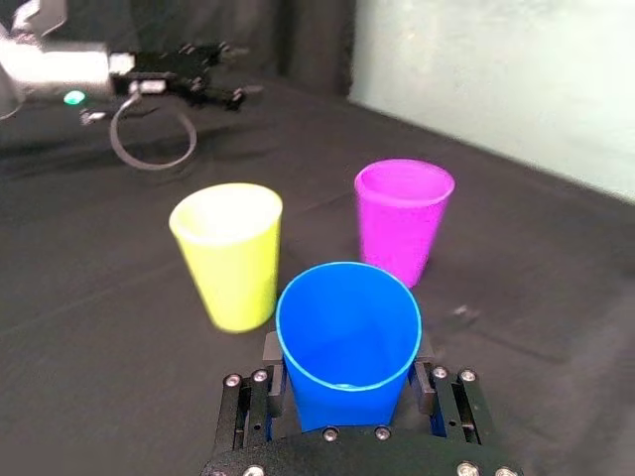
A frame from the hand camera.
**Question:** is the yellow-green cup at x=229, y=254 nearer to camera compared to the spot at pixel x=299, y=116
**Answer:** yes

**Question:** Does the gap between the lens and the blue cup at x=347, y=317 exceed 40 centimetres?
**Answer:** no

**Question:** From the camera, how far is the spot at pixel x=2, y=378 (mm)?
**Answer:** 231 millimetres

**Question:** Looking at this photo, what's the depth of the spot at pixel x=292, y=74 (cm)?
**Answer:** 92.9 centimetres

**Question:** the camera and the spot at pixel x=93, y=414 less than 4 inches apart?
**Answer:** no

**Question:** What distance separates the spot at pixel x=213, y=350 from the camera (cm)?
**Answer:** 24.9 centimetres

